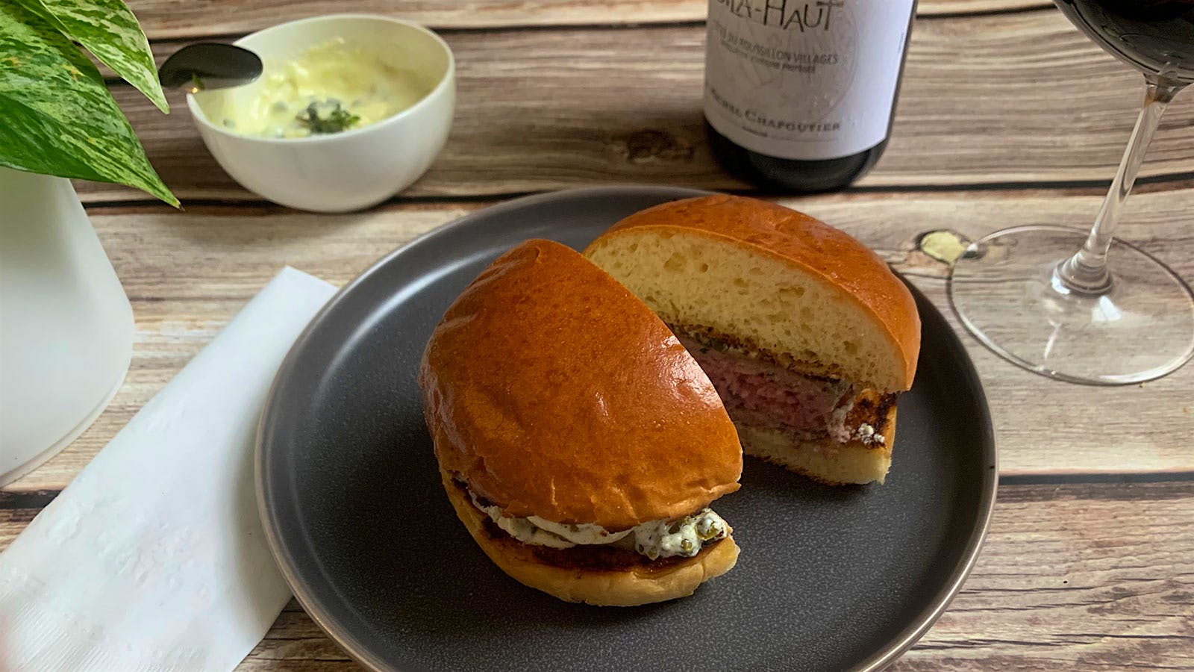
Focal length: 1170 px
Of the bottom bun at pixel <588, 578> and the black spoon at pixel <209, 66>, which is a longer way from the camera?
the black spoon
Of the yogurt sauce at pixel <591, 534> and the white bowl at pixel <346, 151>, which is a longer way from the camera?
the white bowl
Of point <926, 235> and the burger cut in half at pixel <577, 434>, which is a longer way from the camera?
point <926, 235>
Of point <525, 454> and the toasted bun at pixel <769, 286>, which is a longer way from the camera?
the toasted bun at pixel <769, 286>
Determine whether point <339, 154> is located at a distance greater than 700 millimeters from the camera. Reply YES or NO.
NO
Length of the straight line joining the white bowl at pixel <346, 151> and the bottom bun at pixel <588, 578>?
20.1 centimeters
